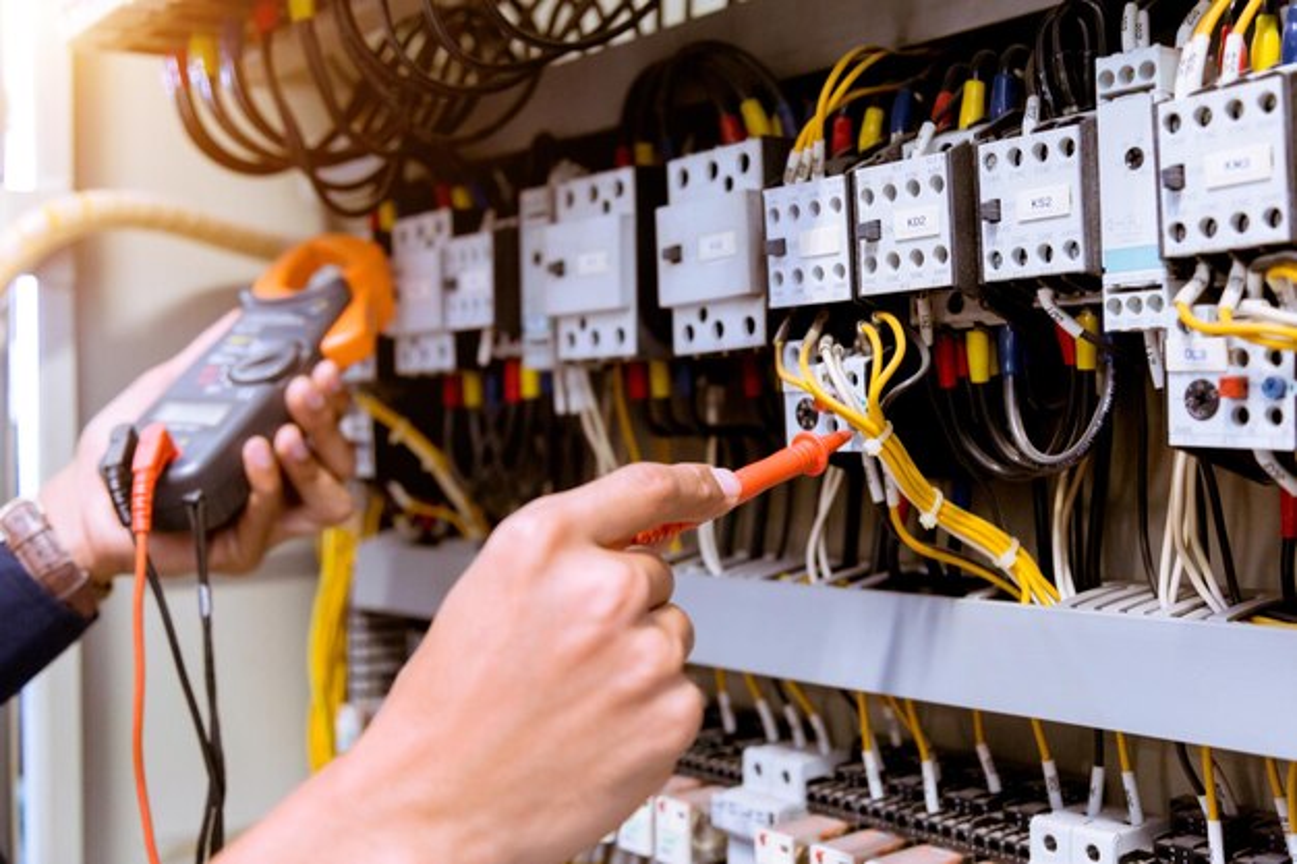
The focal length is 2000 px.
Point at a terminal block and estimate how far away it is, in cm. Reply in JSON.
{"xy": [1130, 173], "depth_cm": 75.5}
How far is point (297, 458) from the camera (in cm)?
97.8
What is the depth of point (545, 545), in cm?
68.4
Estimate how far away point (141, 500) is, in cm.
91.9
